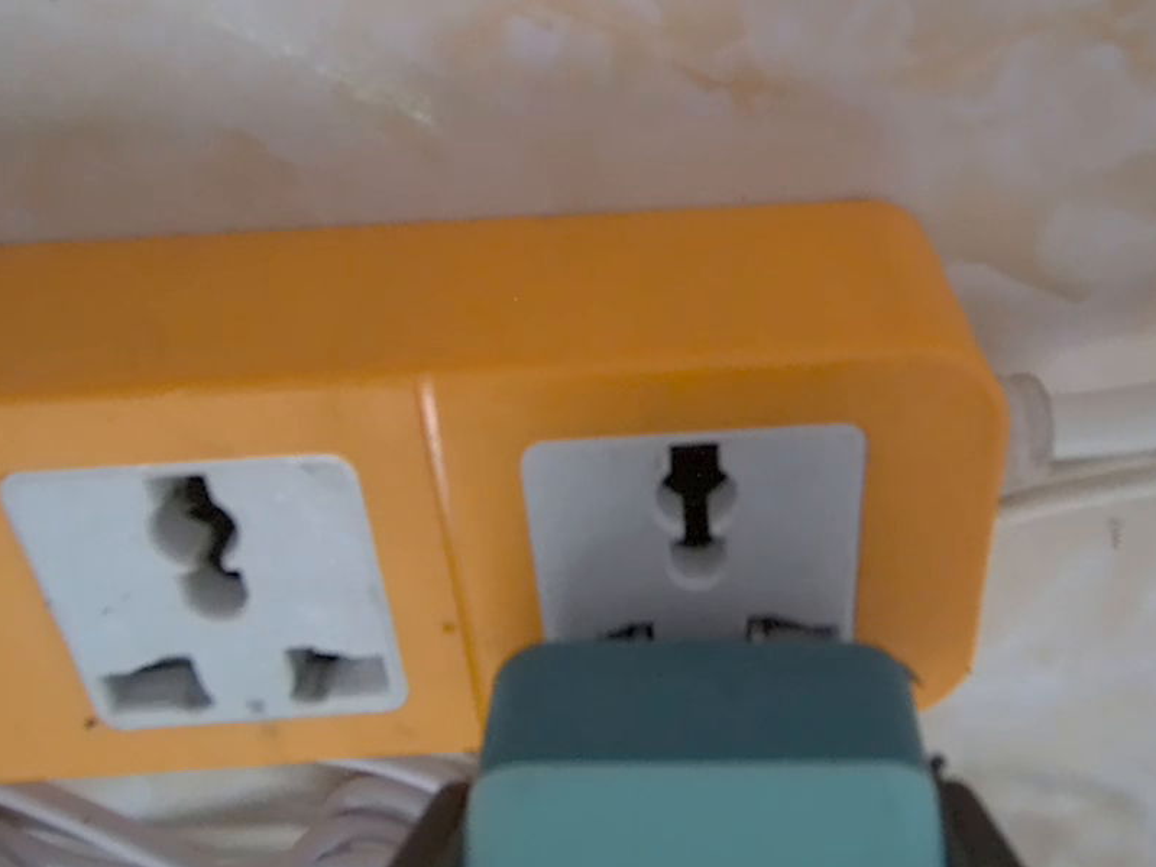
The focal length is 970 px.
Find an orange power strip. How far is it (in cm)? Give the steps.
Position in the image: (3, 513)
Edge pixels: (161, 239), (193, 767)
Apparent span = sqrt((193 - 161)^2 + (767 - 239)^2) = 529 px
True span: about 5.4 cm
Distance = focal length * true span / apparent span = 970 * 5.4 / 529 = 9.9 cm
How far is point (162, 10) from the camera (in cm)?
9.5
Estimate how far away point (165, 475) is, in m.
0.091
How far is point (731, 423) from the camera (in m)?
0.091
